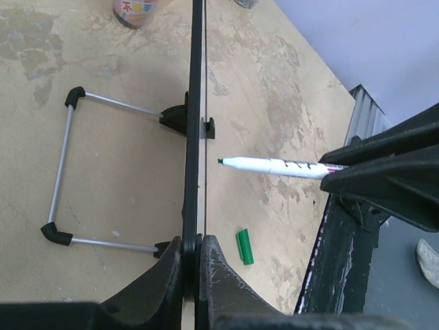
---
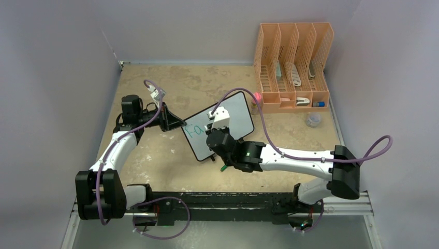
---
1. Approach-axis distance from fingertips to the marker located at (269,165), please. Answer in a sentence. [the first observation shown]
Ignoring sideways offset, the marker located at (269,165) is ahead of the fingertips along the approach axis by 6.7 cm.
